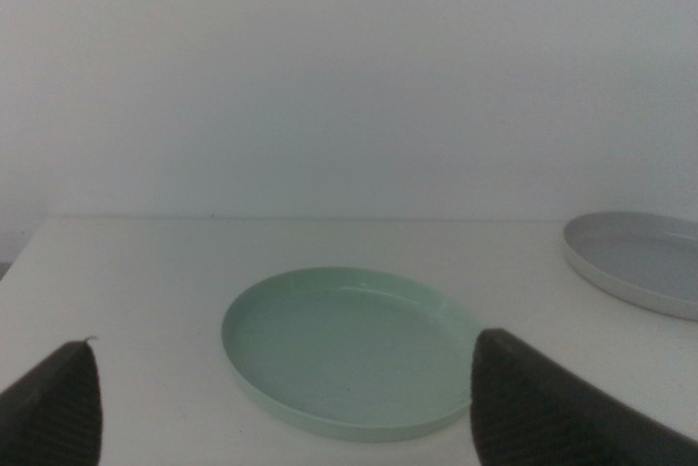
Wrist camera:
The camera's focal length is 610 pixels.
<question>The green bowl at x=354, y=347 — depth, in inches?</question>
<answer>17.3</answer>
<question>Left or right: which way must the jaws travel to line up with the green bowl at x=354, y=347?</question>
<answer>right</answer>
